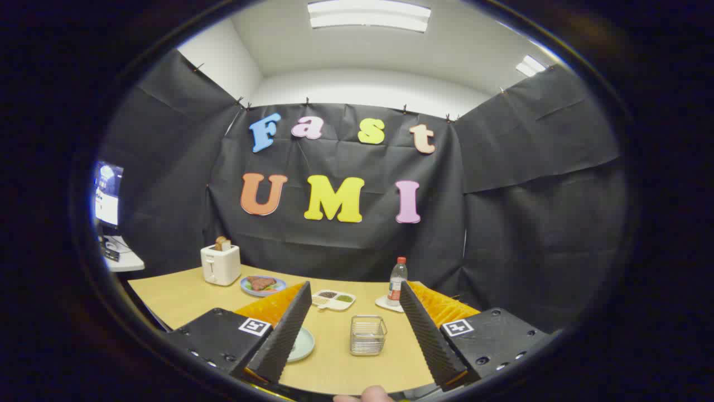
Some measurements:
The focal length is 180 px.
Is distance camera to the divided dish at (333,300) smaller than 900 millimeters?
yes
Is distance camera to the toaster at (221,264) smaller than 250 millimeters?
no
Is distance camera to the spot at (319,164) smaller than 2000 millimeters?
yes
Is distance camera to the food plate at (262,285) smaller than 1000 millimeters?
yes
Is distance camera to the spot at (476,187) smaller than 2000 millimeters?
yes
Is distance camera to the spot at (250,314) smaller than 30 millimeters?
no
